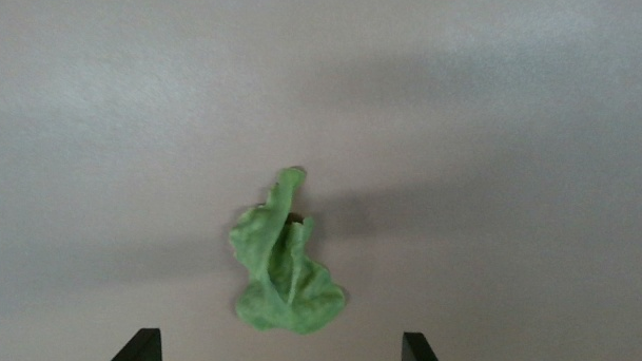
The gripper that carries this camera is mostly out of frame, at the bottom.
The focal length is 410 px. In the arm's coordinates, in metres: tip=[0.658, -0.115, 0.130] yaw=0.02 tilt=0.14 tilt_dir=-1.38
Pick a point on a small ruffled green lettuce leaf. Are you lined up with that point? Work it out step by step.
Small ruffled green lettuce leaf: pixel (291, 293)
Going straight down, the gripper lands at: (288, 255)
Error right in the image ≈ 0.002 m
Error up in the image ≈ -0.022 m
Image right, in the arm's axes = (cos(yaw), sin(yaw)) = (cos(0.02), sin(0.02)) = (1.000, 0.020)
Image up, in the arm's axes = (-sin(yaw), cos(yaw)) = (-0.020, 1.000)
Move = error right * image right + error up * image up = 0.002 * (1.000, 0.020) + (-0.022) * (-0.020, 1.000) = (0.002, -0.022) m
Target = tip + move = (0.658, -0.115) + (0.002, -0.022) = (0.660, -0.137) m
Distance to move = sqrt(0.002^2 + (-0.022)^2) = 0.022 m
Lined up (within 0.02 m)? 0.022 >= 0.02, so no
